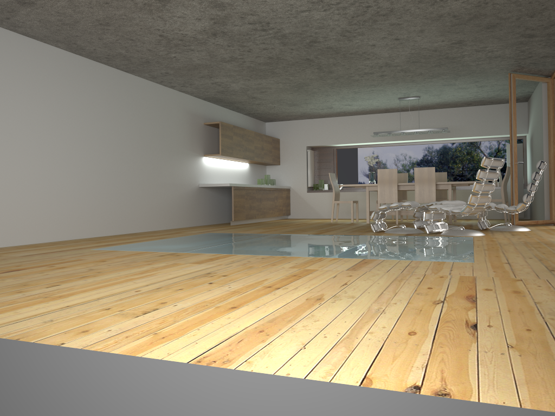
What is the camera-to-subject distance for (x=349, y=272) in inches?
125

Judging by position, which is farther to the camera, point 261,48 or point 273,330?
point 261,48

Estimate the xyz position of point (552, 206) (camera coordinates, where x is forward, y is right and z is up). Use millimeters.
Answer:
(7849, 4494, -204)

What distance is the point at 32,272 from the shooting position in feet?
11.1

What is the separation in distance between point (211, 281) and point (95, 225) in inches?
169

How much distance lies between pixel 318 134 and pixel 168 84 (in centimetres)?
465

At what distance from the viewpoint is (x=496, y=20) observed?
17.6 feet

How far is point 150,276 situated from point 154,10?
10.0 feet

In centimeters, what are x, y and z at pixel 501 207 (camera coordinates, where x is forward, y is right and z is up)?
(676, 315, -19)

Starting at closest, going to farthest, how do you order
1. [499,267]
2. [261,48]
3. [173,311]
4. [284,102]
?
[173,311] < [499,267] < [261,48] < [284,102]

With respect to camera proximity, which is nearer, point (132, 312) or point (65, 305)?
point (132, 312)

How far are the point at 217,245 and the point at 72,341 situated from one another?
354 cm

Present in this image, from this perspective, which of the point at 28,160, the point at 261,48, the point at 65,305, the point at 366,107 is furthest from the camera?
the point at 366,107

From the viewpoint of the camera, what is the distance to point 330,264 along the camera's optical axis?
11.8ft

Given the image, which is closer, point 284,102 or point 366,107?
point 284,102

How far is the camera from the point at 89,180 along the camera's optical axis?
21.5ft

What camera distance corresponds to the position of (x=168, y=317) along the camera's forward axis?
202 cm

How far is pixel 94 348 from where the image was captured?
1.61 m

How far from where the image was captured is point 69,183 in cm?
622

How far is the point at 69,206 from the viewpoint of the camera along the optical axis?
6222mm

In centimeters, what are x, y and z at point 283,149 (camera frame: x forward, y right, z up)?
(1208, 14, 112)

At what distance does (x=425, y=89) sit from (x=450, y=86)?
43 centimetres

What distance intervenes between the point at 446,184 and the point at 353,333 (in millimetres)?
7447
